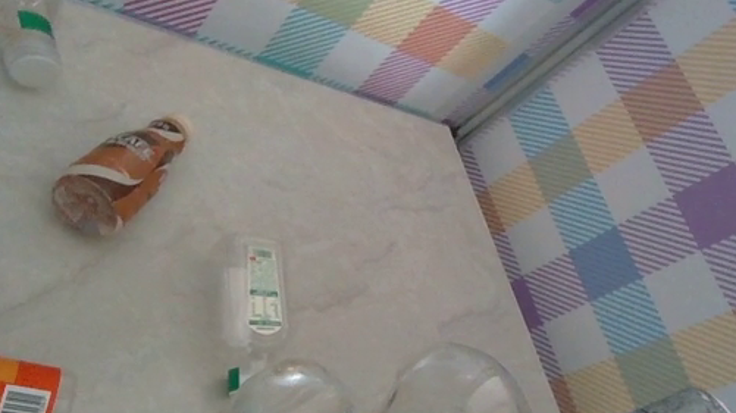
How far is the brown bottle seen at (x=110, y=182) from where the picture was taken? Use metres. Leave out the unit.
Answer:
0.439
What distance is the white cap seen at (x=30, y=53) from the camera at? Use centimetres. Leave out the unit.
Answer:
46.5
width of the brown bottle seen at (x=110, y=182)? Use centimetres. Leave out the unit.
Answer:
5.6
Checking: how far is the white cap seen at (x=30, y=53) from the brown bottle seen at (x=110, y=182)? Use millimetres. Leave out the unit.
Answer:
138
